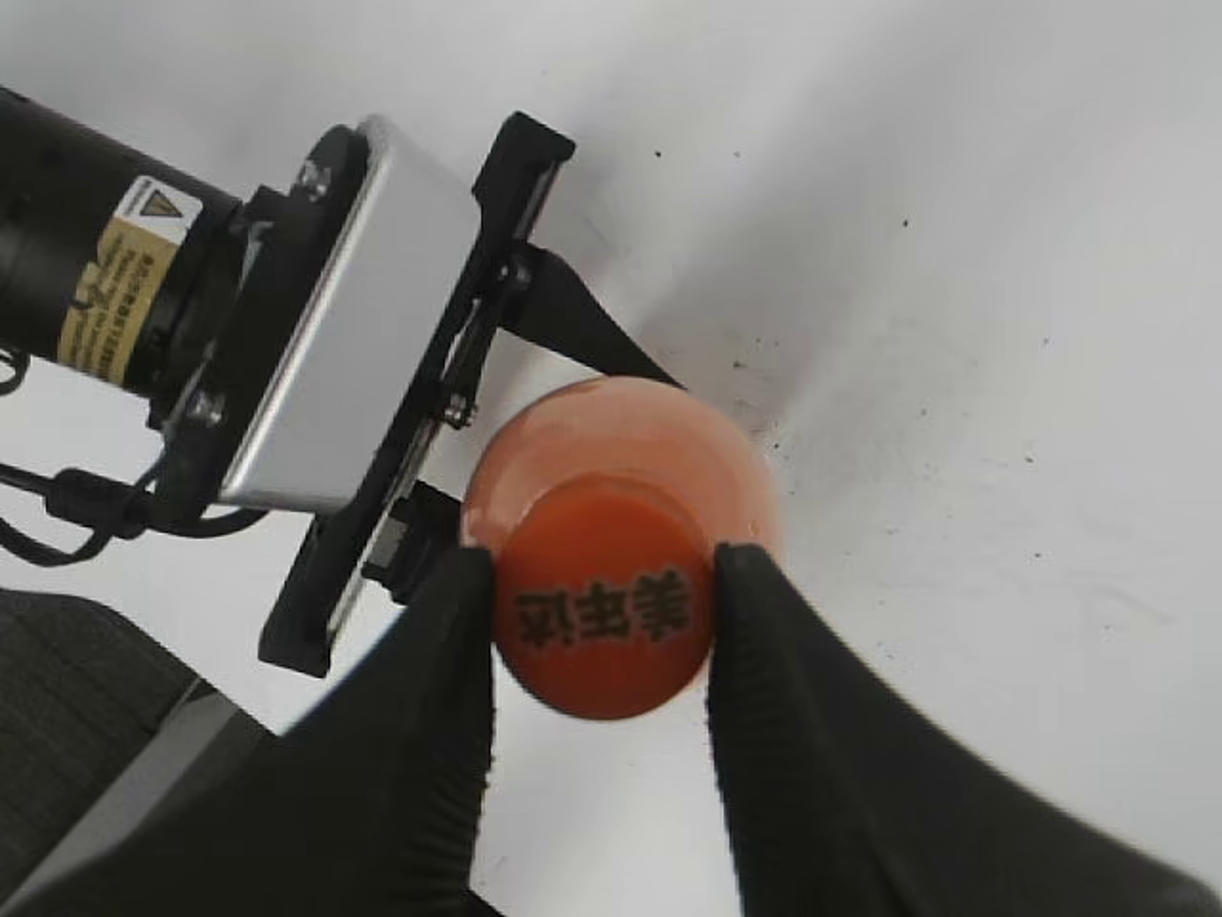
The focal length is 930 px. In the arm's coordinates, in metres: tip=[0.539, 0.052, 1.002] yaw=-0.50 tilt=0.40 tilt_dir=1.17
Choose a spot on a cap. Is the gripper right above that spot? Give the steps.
Cap: at (606, 619)
Where the gripper would land: (605, 619)
Error right in the image: about 0.000 m
Error up in the image: about 0.001 m
Image right, in the arm's axes = (cos(yaw), sin(yaw)) = (cos(-0.50), sin(-0.50)) = (0.878, -0.479)
Image up, in the arm's axes = (-sin(yaw), cos(yaw)) = (0.479, 0.878)
Move = error right * image right + error up * image up = 0.000 * (0.878, -0.479) + 0.001 * (0.479, 0.878) = (0.000, 0.001) m
Target = tip + move = (0.539, 0.052) + (0.000, 0.001) = (0.539, 0.053) m
Length of the move = sqrt(0.000^2 + 0.001^2) = 0.001 m
Lined up (within 0.02 m)? 0.001 < 0.02, so yes
